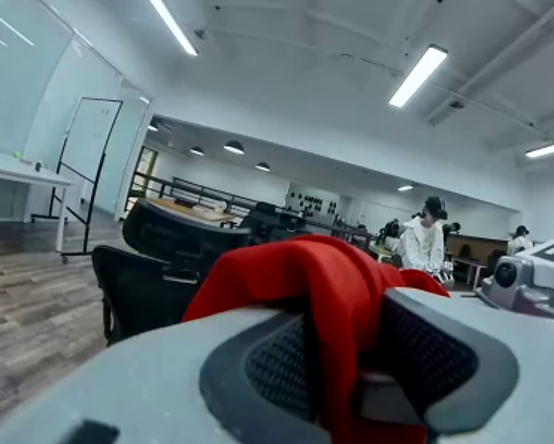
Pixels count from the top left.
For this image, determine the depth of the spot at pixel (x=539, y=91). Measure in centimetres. 142.5 centimetres
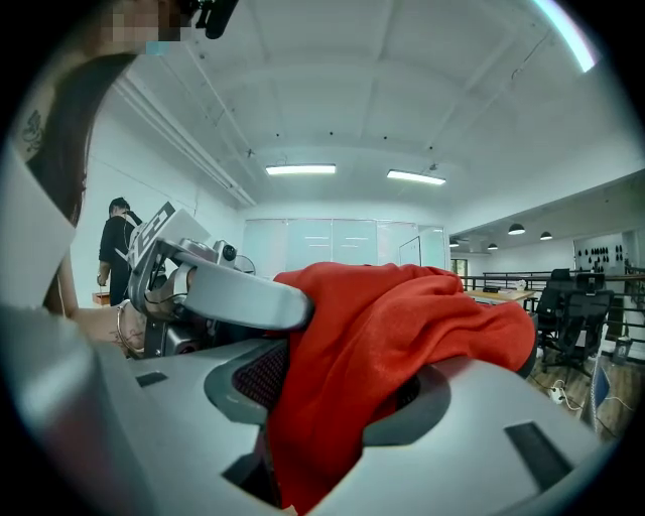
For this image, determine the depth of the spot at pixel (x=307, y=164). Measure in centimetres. 240.9 centimetres
